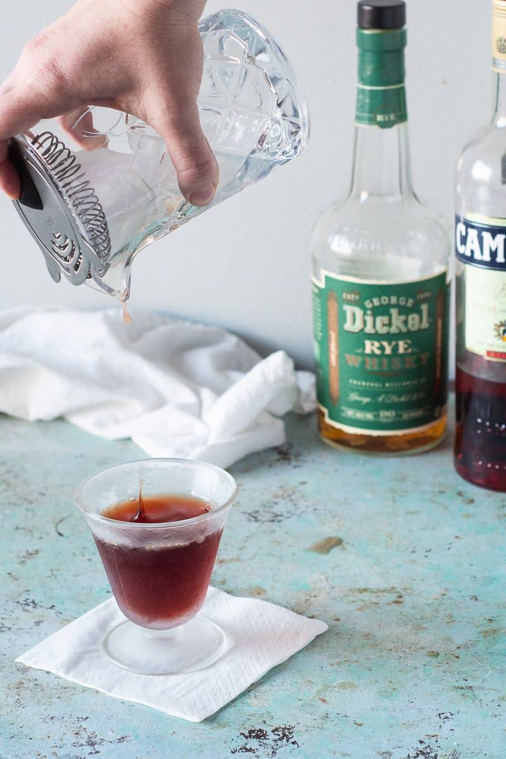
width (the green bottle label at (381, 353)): 0.09 metres
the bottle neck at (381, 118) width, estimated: 0.03 metres
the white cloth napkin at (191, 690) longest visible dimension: 0.17 metres
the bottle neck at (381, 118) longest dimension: 0.11 metres
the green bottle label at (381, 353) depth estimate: 1.07 metres
